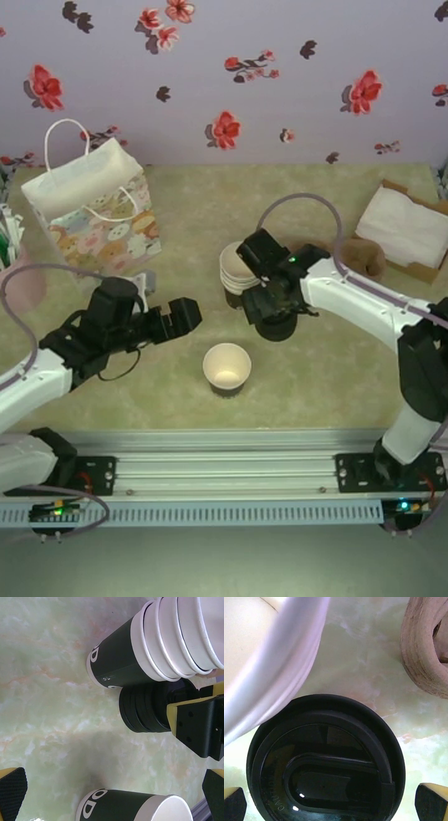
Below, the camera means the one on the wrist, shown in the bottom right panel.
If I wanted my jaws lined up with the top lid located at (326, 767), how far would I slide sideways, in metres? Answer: 0.002 metres left.
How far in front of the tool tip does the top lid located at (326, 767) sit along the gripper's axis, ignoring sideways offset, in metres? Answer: 0.021 metres.
